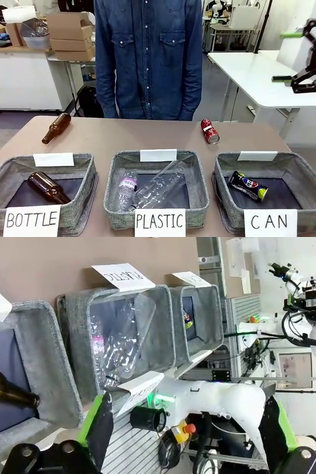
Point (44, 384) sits 467 millimetres from the camera.
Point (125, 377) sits 669 millimetres from the camera.
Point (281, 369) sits 2842 millimetres from the camera.
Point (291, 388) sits 2910 millimetres from the camera.
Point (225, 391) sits 942 millimetres from the camera.
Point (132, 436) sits 962 millimetres from the camera.
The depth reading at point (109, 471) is 856 millimetres.
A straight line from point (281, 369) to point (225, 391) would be 2212 millimetres long.
